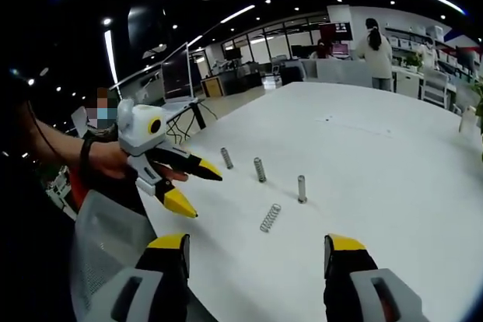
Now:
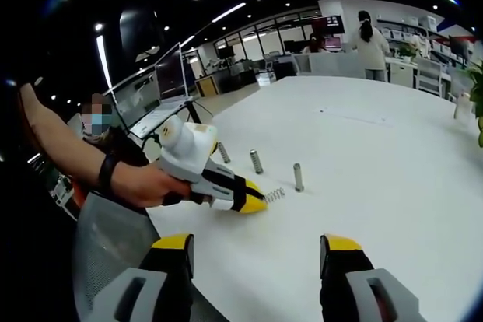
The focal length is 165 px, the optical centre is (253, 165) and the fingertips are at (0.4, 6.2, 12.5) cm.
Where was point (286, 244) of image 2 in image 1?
[288, 255]
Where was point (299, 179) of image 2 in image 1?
[303, 190]
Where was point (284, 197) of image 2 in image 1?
[286, 208]
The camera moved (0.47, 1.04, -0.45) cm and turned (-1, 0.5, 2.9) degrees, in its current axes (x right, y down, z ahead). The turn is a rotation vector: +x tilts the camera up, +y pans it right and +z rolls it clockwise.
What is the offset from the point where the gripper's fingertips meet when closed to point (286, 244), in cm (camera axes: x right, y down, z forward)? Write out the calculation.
Match in image 1: (288, 255)
Lens distortion: too large to triangulate
Estimated depth ≈ 22.1 cm
Right of the camera ≈ 4.9 cm
Down from the camera ≈ 11.7 cm
Offset = (right, down, depth) - fingertips = (4.9, 11.7, 22.1) - (0.4, 6.2, 12.5) = (4.5, 5.5, 9.6) cm
Between the fingers? no
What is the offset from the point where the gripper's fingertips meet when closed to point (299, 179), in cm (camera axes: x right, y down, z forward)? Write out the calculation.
Match in image 1: (303, 190)
Lens distortion: small
Corrected for the turn = (303, 190) rotated by (1, -0.5, -2.9) degrees = (302, 184)
Parallax in y = 184 - 179 = 5 px, too small to triangulate
Estimated depth ≈ 27.3 cm
Right of the camera ≈ 7.8 cm
Down from the camera ≈ 2.3 cm
Offset = (right, down, depth) - fingertips = (7.8, 2.3, 27.3) - (0.4, 6.2, 12.5) = (7.4, -3.9, 14.8) cm
Between the fingers? no
